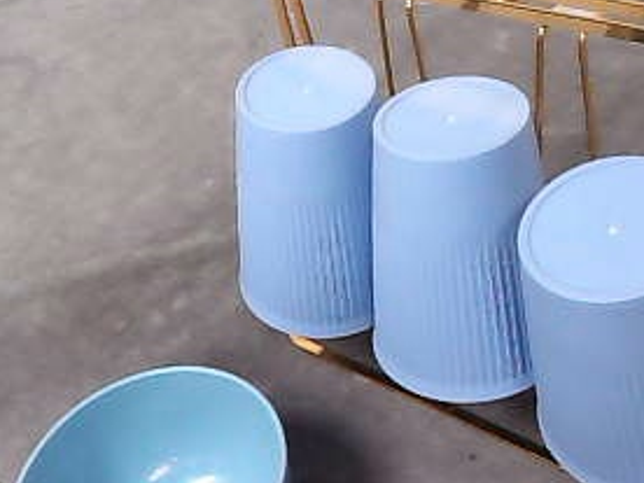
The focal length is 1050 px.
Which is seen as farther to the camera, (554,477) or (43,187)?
(43,187)

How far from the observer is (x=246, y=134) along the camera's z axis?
422 millimetres

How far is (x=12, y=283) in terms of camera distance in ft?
2.04

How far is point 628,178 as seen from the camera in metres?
0.33

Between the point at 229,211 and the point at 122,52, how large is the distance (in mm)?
228

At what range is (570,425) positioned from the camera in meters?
0.35

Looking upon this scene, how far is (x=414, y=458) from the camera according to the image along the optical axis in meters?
0.46

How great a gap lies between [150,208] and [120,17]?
245 mm

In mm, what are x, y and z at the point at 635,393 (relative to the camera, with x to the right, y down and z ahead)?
(97, 47, 330)

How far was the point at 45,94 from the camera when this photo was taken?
30.35 inches

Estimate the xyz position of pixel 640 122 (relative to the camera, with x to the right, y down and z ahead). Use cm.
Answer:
(16.9, -6.2, 57.7)

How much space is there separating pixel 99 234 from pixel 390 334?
0.27 metres

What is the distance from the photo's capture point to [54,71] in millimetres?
794

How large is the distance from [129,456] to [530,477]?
174 mm

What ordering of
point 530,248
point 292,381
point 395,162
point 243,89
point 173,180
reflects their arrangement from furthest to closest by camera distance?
point 173,180 > point 292,381 > point 243,89 > point 395,162 > point 530,248

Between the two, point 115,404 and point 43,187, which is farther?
point 43,187

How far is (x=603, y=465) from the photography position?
1.171ft

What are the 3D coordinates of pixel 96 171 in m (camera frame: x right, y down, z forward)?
(-0.146, -0.045, 0.683)

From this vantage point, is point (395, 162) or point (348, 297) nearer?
point (395, 162)

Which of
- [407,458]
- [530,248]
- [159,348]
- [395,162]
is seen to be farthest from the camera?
[159,348]

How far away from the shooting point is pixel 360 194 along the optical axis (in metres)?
0.42

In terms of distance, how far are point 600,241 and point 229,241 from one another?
0.31 m

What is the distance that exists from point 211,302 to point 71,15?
38.2cm
